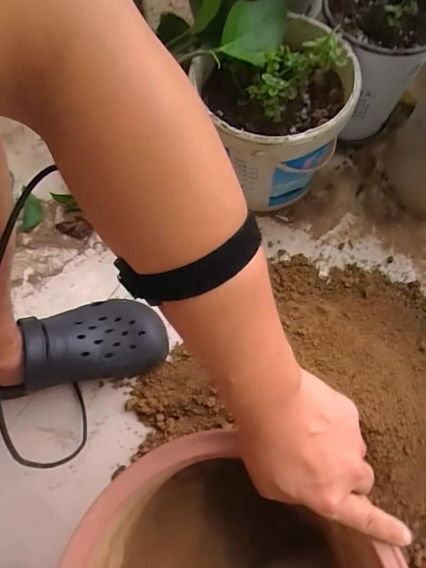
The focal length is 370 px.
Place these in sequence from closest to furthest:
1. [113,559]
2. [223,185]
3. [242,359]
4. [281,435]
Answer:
1. [223,185]
2. [242,359]
3. [281,435]
4. [113,559]

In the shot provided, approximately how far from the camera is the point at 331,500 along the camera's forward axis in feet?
0.836

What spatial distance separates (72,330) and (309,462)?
1.114 ft

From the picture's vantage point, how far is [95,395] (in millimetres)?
510

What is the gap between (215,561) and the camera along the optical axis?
40.9 centimetres

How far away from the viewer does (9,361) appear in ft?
1.392

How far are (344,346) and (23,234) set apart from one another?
0.508m

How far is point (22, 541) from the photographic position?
0.453 metres

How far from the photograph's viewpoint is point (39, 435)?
0.496m

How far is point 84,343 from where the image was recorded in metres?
0.472

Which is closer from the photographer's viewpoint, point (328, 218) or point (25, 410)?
point (25, 410)

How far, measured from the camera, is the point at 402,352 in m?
0.440

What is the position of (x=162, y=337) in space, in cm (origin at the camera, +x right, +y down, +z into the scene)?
(-6.8, 7.1, 49.2)

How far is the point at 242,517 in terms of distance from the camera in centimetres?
42.7

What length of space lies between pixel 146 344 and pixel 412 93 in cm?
59.3

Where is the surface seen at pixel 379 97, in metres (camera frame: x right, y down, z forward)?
(0.232, -0.259, 0.506)

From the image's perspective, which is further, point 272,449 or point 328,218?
point 328,218

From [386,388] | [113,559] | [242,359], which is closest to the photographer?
[242,359]

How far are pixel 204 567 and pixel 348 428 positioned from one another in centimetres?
26.8

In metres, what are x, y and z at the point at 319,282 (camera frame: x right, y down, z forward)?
(0.158, -0.002, 0.538)

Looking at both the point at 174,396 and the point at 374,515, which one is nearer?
the point at 374,515

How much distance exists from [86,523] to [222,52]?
1.612 feet

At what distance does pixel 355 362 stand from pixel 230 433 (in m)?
0.181
